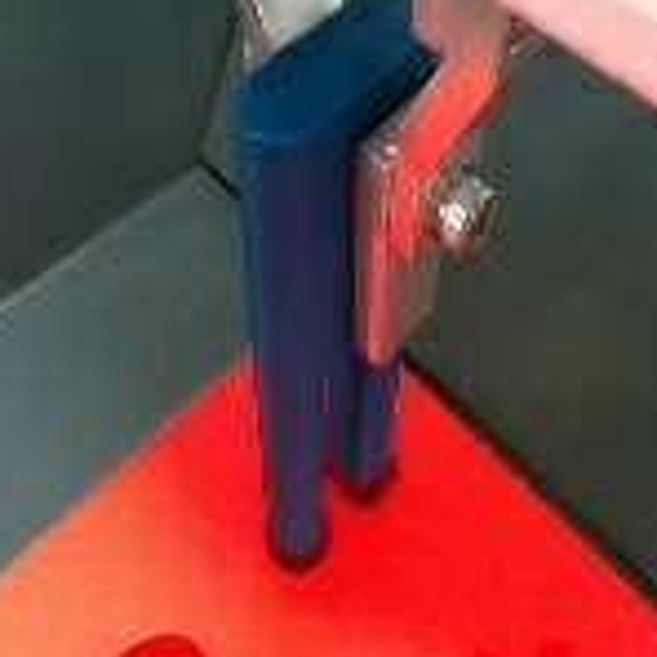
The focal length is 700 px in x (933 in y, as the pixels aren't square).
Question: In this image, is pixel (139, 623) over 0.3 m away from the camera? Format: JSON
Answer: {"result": false}

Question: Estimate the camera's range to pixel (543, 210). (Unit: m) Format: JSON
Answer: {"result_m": 0.255}

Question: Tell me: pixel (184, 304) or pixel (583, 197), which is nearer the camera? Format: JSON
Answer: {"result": "pixel (583, 197)"}

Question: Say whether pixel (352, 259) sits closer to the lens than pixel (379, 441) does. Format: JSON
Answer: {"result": true}

